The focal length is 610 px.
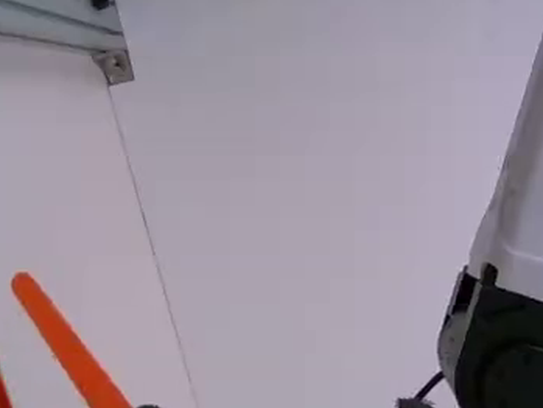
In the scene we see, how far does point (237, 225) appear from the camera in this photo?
831mm

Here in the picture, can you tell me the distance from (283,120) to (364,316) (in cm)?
29.2

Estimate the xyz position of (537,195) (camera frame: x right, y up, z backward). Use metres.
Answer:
(0.116, 0.004, -0.264)

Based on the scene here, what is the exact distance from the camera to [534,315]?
0.255 meters

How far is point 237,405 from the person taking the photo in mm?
881

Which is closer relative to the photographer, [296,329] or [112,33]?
[112,33]

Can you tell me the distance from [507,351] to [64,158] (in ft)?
1.685

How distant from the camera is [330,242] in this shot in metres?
0.828

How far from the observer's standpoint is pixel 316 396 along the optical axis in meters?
0.871

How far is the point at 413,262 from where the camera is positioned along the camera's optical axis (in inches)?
32.50

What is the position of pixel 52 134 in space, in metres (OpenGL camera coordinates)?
(-0.223, 0.070, -0.626)

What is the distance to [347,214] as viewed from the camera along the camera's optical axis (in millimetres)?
820

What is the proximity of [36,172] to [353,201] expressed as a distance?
40.9cm

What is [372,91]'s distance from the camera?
31.05 inches

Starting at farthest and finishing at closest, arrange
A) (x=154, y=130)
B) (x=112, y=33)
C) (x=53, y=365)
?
(x=154, y=130), (x=112, y=33), (x=53, y=365)

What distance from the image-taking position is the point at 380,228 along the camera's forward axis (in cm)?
82.0

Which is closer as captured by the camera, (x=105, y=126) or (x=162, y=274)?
(x=105, y=126)

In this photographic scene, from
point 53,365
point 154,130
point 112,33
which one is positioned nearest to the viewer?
point 53,365

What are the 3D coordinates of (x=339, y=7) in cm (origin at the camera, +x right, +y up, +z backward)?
(8.7, 24.9, -77.3)

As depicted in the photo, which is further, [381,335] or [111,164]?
[381,335]

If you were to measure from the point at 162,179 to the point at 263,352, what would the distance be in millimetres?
281

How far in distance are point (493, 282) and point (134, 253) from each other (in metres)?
0.583

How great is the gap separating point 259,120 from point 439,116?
234 mm
